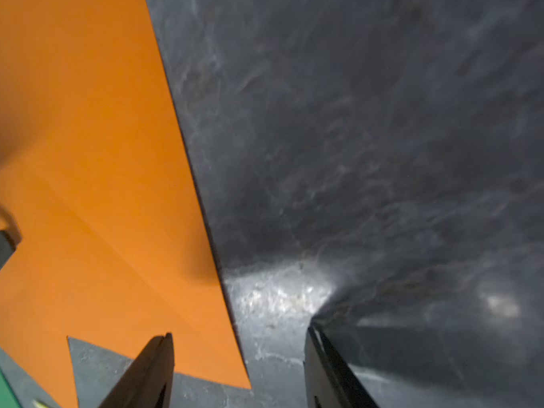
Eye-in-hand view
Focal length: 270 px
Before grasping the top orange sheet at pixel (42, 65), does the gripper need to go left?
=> Yes
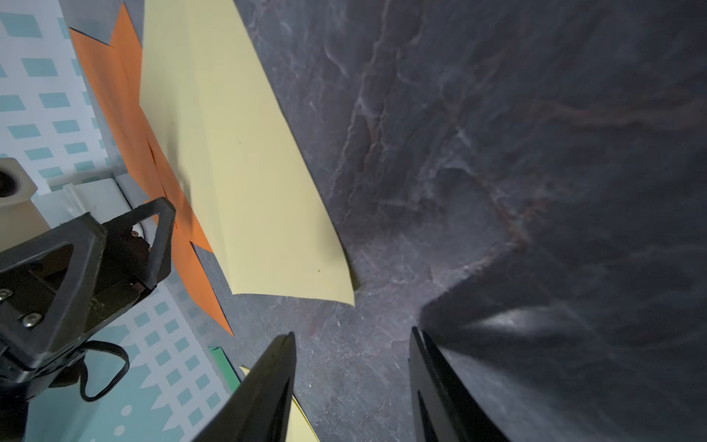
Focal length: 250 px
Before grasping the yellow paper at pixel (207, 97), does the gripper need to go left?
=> Yes
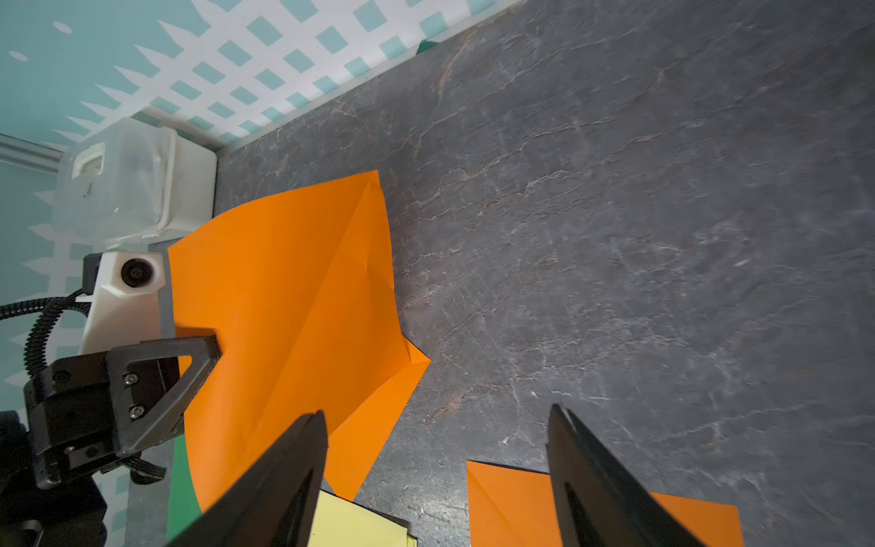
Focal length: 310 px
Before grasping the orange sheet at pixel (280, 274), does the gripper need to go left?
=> Yes
